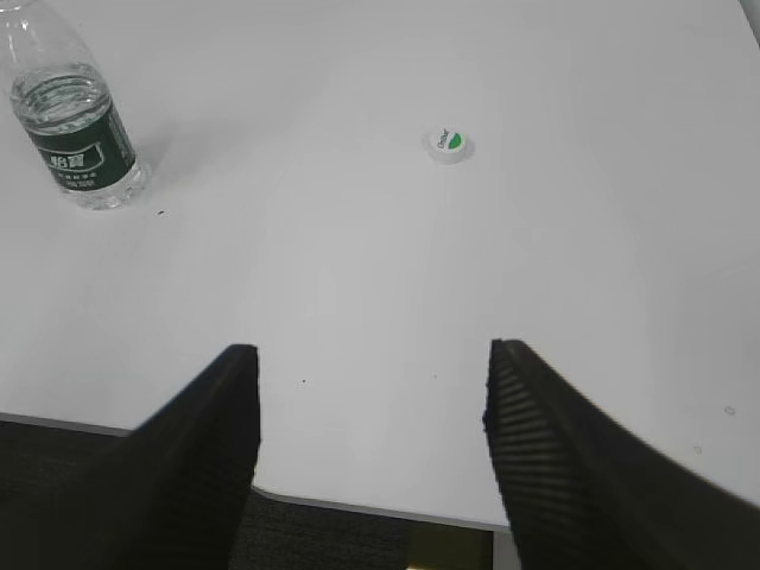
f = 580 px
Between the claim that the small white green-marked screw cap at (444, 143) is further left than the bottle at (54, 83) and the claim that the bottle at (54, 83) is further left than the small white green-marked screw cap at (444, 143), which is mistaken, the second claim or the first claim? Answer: the first claim
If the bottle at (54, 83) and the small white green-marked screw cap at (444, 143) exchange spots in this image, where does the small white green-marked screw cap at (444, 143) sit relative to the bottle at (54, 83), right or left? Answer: left
